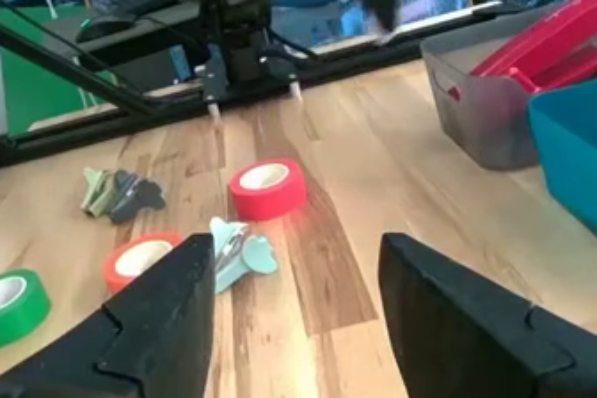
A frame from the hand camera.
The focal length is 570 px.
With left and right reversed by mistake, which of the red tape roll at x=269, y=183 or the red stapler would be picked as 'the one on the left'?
the red stapler
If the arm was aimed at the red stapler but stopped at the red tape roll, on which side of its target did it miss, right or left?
left
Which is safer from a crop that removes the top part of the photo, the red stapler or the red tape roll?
the red tape roll
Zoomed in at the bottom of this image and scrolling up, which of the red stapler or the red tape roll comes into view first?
the red tape roll
